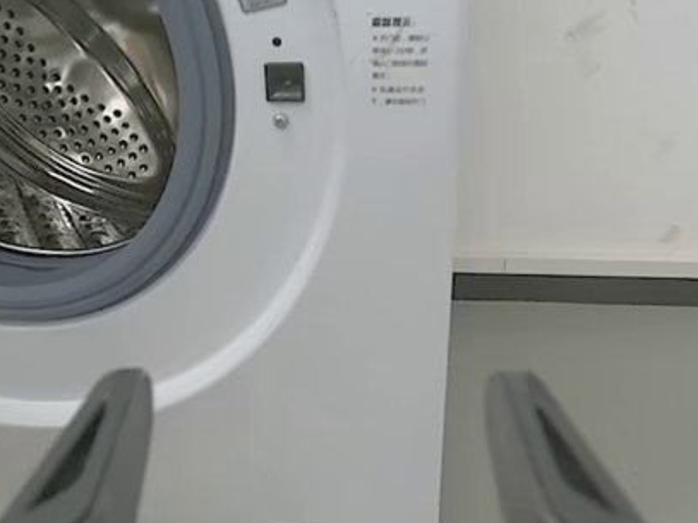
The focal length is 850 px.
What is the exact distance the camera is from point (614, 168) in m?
1.087

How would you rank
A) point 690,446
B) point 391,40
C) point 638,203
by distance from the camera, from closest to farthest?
point 391,40, point 690,446, point 638,203

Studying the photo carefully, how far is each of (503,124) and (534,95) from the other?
0.163 ft

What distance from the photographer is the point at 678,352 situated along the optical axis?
1076 mm

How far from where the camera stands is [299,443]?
0.584m

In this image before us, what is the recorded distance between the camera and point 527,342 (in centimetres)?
110.6

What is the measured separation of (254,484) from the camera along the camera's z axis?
1.997 feet

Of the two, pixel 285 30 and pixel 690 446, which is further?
pixel 690 446

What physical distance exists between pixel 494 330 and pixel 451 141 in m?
0.693

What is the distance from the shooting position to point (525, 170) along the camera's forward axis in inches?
43.47

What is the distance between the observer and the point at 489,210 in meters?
1.134

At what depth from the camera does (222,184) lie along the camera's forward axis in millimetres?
519

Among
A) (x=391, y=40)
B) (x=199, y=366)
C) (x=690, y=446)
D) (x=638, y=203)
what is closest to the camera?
(x=391, y=40)

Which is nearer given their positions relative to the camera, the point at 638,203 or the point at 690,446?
the point at 690,446

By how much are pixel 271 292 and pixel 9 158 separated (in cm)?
49.4

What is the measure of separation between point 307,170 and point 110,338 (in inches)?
7.54

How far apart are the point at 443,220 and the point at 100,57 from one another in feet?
1.718

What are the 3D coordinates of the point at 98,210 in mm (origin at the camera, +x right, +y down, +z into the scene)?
(-271, -56, 904)

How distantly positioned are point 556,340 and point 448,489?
321 mm

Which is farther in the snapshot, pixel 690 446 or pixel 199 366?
pixel 690 446

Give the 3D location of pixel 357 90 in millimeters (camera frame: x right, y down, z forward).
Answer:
(3, -91, 461)

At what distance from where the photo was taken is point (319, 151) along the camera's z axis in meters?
0.496

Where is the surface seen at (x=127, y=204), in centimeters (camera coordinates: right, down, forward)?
(-24.0, -6.2, 90.7)
